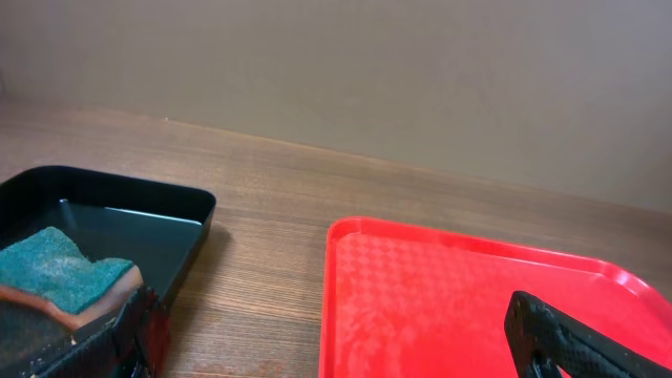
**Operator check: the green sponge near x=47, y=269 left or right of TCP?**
Left

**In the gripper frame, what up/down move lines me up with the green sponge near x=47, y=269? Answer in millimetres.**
88 millimetres down

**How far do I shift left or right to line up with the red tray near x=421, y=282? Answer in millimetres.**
90 millimetres to the right

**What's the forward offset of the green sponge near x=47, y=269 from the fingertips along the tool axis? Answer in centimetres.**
12 centimetres

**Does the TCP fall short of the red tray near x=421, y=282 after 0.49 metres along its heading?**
No

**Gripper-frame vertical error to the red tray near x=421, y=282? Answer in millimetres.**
176 millimetres down

